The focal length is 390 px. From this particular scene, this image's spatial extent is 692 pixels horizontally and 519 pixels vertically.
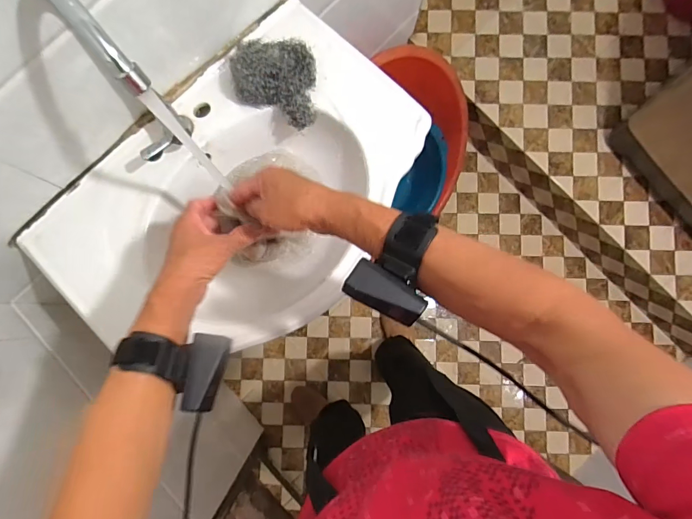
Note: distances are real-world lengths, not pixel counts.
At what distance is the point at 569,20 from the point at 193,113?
3.961 ft

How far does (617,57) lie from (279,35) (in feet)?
3.576

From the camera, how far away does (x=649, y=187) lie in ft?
3.779

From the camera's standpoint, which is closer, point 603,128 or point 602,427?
point 602,427

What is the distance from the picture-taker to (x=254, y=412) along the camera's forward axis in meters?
1.245

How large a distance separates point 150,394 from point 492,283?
29.9 centimetres

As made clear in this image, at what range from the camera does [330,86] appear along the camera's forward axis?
0.627 meters

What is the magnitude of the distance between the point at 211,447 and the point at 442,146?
1.102 metres

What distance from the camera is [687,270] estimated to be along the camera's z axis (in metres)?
1.130

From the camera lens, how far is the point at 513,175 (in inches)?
52.18

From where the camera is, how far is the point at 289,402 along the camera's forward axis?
1260 millimetres

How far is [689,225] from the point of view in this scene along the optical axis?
1117mm

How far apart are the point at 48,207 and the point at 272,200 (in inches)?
17.57

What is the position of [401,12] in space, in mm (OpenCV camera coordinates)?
(150, -675, 1110)

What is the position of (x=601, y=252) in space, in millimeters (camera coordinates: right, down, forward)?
(792, -17, 1228)

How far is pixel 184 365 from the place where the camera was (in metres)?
0.344

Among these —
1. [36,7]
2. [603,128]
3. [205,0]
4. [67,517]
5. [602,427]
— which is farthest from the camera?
[603,128]

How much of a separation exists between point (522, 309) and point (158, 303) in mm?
313

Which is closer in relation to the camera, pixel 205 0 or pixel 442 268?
pixel 442 268

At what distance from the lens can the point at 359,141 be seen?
612mm

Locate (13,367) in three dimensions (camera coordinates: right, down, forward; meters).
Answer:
(-0.504, 0.164, 0.562)

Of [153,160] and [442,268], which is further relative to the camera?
[153,160]

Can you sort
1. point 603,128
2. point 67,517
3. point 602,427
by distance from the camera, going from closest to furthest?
point 602,427, point 67,517, point 603,128
